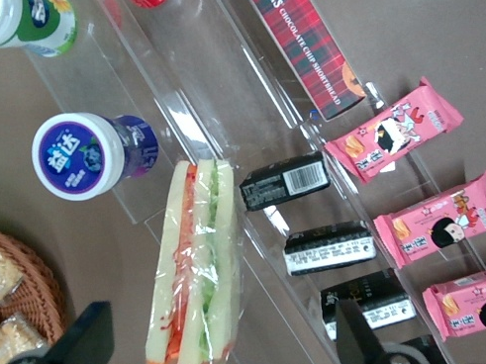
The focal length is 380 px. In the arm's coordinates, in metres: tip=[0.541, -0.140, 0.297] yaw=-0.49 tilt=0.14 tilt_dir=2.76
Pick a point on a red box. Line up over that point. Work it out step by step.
Red box: at (290, 22)
Spot straight below the gripper: (269, 209)
Gap right in the image ≈ 0.018 m
Gap up in the image ≈ 0.153 m
Image right, in the arm's axes = (cos(yaw), sin(yaw)) = (cos(-0.49), sin(-0.49)) = (0.882, -0.471)
Image up, in the arm's axes = (-sin(yaw), cos(yaw)) = (0.471, 0.882)
Move = gap right × image right + gap up × image up = 0.018 × (0.882, -0.471) + 0.153 × (0.471, 0.882) = (0.088, 0.126) m
Goal = tip + move = (0.541, -0.140) + (0.088, 0.126) = (0.629, -0.014) m
Length of the move = √(0.088² + 0.126²) = 0.154 m
Lined up before the move (within 0.02 m)? 0.154 ≥ 0.02, so no
